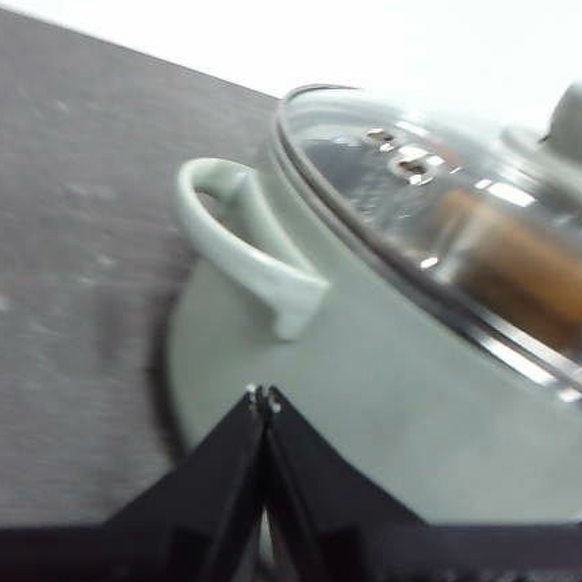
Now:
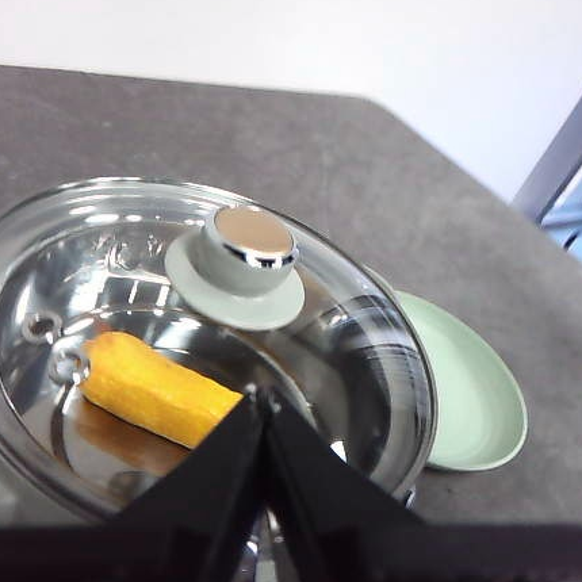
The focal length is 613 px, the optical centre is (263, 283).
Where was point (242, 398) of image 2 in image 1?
on the gripper
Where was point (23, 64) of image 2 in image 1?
[271, 96]
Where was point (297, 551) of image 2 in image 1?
on the gripper
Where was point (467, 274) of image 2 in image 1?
out of view
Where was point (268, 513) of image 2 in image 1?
on the gripper
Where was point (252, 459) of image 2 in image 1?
on the gripper
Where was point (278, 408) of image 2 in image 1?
on the gripper
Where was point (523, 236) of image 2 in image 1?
out of view
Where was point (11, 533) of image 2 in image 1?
on the gripper
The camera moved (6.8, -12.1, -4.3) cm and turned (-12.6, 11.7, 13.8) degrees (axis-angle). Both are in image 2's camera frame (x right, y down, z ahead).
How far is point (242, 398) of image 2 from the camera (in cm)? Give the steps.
In image 1: it moves with the camera, so can't triangulate
Depth ≈ 12.1 cm
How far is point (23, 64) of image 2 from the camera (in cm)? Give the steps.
In image 1: (271, 96)
Lens distortion: small
Without the rotation = (271, 96) rotated by (12.6, -11.7, -13.8) degrees = (71, -51)
Disparity in y = -51 − 64 = -115 px
Pixels from centre = -51 − 283 = -334 px
Depth = (focal length × move down − pixels from centre × move ahead) / disparity = (613 × (-12.1) − (-334) × (-4.3)) / (-115) = (-7417.3 − 1436.2) / (-115) = -8853.5 / (-115) = 77.0 cm
